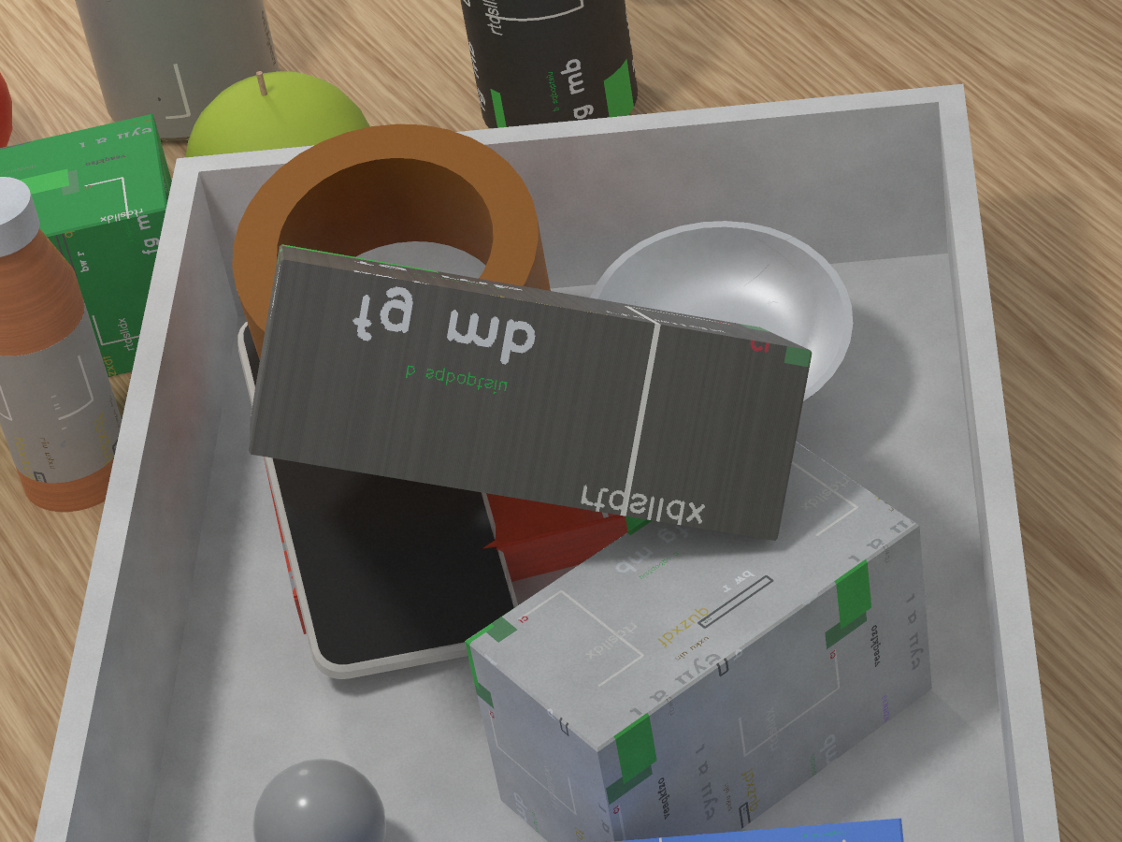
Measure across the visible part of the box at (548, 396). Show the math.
Physical size ≈ 16.7 cm
Opposite edges: (261, 348), (795, 439)
Size in the image = sqrt((795 - 261)^2 + (439 - 348)^2) = 542 px
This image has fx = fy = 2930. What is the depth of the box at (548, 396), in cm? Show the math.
Distance from the camera = focal length * physical size / size in the image = 2930 * 16.7 / 542 = 90.3 cm
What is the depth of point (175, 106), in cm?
124.6
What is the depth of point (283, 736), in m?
0.990
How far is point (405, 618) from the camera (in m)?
1.002
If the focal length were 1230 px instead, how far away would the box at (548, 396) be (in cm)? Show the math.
Distance from the camera = focal length * physical size / size in the image = 1230 * 16.7 / 542 = 37.9 cm
